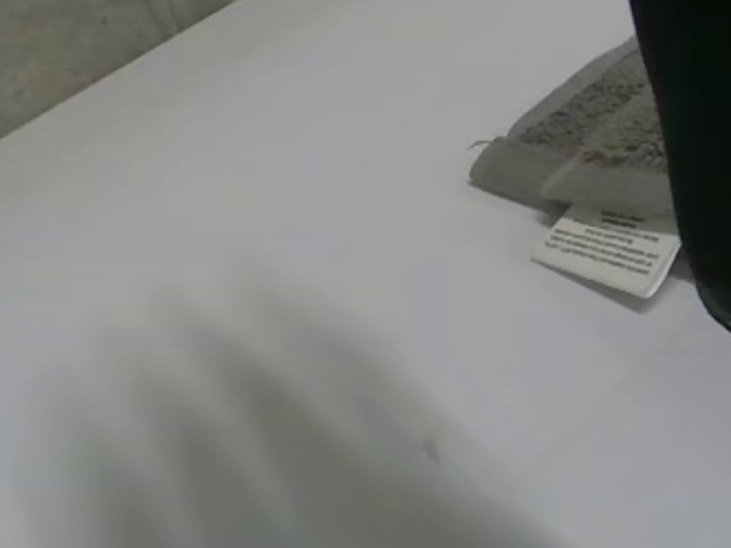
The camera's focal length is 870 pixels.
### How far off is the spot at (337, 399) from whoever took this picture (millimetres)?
285 mm

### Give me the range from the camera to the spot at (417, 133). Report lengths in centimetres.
40.2 cm

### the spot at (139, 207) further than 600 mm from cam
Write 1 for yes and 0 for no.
0

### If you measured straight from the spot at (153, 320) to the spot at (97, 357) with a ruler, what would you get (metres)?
0.026 m

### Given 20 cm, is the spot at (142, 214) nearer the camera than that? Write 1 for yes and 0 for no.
0

